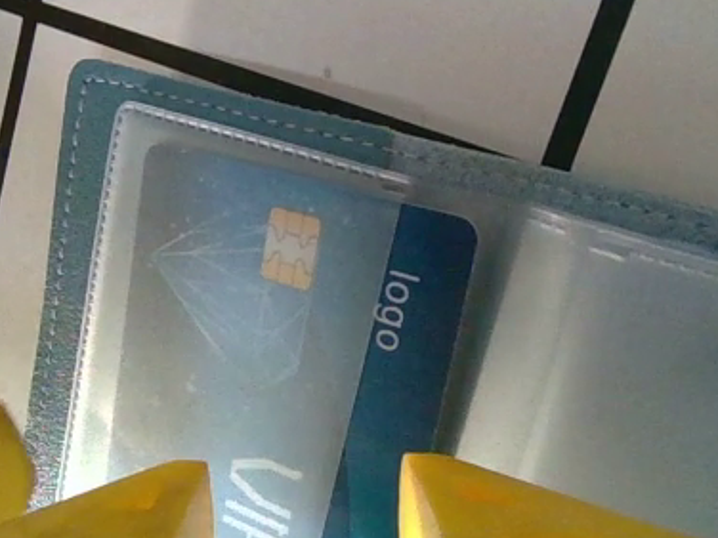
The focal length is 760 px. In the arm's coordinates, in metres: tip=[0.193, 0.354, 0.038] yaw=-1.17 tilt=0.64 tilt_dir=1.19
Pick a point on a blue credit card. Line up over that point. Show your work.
Blue credit card: at (293, 311)
Where the gripper would land: (358, 454)
Offset right in the picture: about -0.010 m
Offset up in the picture: about 0.020 m
Picture right, in the arm's axes = (cos(yaw), sin(yaw)) = (cos(-1.17), sin(-1.17)) = (0.390, -0.921)
Picture up, in the arm's axes = (-sin(yaw), cos(yaw)) = (0.921, 0.390)
Move = offset right * picture right + offset up * picture up = -0.010 * (0.390, -0.921) + 0.020 * (0.921, 0.390) = (0.015, 0.017) m
Target = tip + move = (0.193, 0.354) + (0.015, 0.017) = (0.208, 0.371) m
Distance to move = sqrt(0.015^2 + 0.017^2) = 0.023 m
Lined up before moving (within 0.02 m)? 0.023 >= 0.02, so no
